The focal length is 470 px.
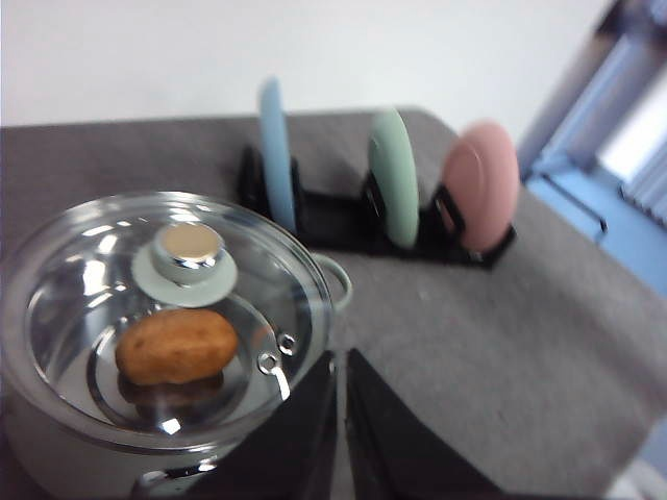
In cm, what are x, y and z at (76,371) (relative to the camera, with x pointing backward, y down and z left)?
(-39.4, 10.1, 22.4)

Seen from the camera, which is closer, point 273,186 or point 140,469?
point 140,469

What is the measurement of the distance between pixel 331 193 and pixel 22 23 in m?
0.465

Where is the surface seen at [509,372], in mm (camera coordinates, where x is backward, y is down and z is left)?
(-610, 159, -208)

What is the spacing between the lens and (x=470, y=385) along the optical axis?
0.572m

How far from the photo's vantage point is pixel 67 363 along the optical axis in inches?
15.44

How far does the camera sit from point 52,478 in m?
0.320

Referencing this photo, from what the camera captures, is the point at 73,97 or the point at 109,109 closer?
the point at 73,97

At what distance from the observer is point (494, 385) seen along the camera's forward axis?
1.918ft

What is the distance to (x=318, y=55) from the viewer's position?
90.4cm

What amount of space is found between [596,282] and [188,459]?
2.534 feet

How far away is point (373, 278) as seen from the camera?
661 millimetres

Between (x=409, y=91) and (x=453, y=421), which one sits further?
(x=409, y=91)

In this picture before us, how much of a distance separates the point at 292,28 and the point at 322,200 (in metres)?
0.321

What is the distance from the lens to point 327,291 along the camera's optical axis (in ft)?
1.373

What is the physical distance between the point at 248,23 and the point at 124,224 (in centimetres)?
49.8

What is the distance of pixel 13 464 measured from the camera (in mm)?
355
